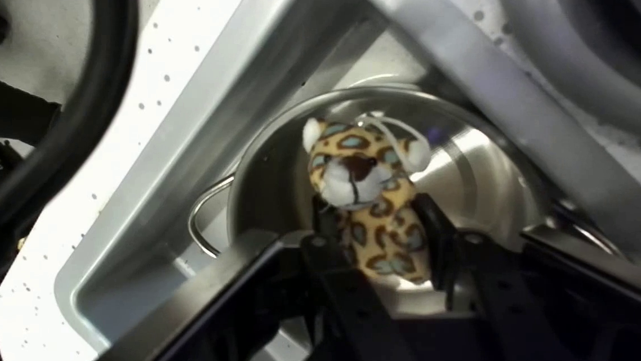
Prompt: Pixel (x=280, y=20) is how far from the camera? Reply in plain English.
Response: Depth: 0.132 m.

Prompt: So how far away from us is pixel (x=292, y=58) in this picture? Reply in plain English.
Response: Somewhere near 0.160 m.

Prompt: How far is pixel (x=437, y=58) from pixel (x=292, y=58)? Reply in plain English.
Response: About 0.060 m, straight-line.

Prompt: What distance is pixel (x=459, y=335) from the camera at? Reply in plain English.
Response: Roughly 0.085 m.

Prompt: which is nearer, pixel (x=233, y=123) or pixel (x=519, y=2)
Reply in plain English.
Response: Looks like pixel (x=519, y=2).

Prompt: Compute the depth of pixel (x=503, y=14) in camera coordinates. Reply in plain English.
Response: I'd say 0.117 m.

